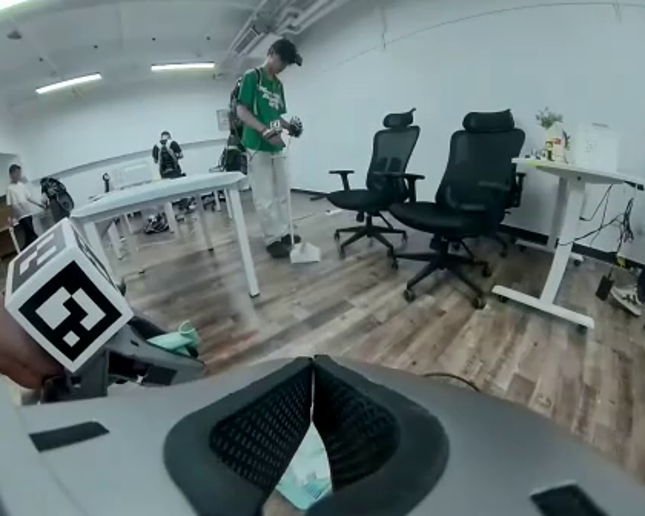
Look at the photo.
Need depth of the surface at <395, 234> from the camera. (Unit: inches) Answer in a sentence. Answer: Seen from the camera, the surface at <395, 234> lies at a depth of 82.4in.
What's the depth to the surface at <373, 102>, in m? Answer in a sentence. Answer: The range from the camera to the surface at <373, 102> is 2.476m.
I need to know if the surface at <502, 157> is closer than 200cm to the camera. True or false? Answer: True
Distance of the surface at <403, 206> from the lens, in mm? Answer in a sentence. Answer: The camera sees the surface at <403, 206> at a depth of 1296mm.
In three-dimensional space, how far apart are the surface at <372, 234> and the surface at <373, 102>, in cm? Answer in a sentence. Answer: In the real scene, the surface at <372, 234> and the surface at <373, 102> are separated by 185.7cm, point to point.
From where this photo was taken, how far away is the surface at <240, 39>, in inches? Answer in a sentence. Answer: The camera sees the surface at <240, 39> at a depth of 105.7in.
